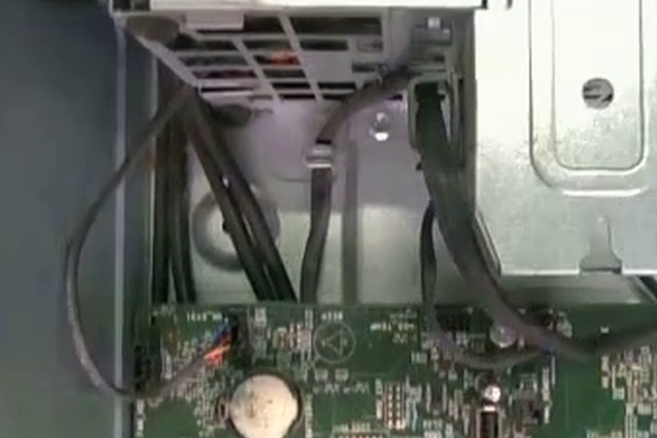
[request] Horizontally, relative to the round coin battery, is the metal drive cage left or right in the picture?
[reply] Right.
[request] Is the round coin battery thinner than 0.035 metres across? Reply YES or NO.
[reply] YES.
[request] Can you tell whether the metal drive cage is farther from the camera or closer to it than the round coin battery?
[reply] Closer.
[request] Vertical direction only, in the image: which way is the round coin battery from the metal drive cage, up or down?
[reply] Down.
